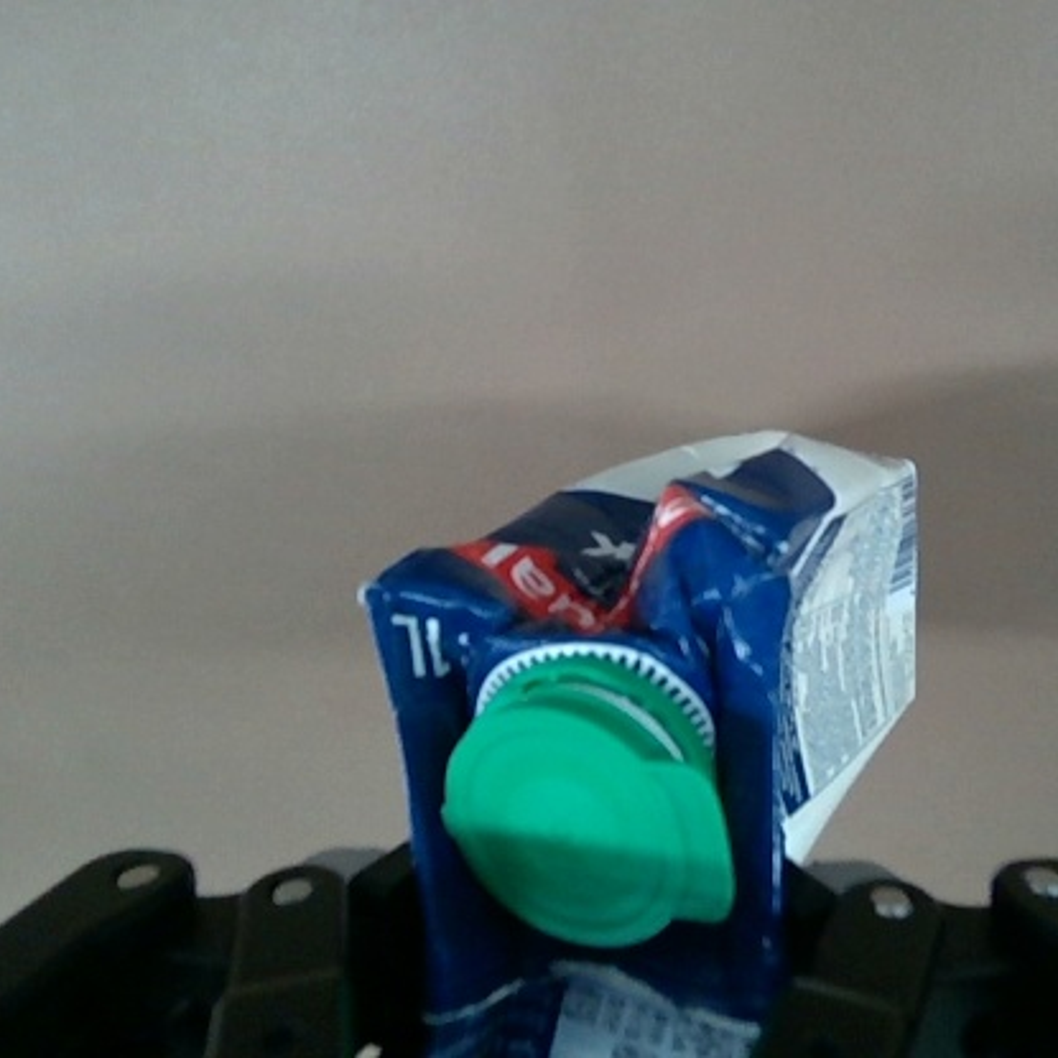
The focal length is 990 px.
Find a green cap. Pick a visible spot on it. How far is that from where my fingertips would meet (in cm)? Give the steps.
Where the fingertips would meet: pixel (611, 809), depth ≈ 16.4 cm
Green cap: pixel (582, 804), depth ≈ 11.1 cm
Ahead = object depth − fingertip depth = 11.1 − 16.4 = -5.3 cm
Right of the fingertips ≈ 0.0 cm
Down from the fingertips ≈ -2.0 cm
Straight-line distance = √(ahead² + right² + down²) = √((-5.3)² + 0.0² + (-2.0)²) = 5.7 cm
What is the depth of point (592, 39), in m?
0.32
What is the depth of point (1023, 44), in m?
0.30
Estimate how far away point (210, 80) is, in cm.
34.6
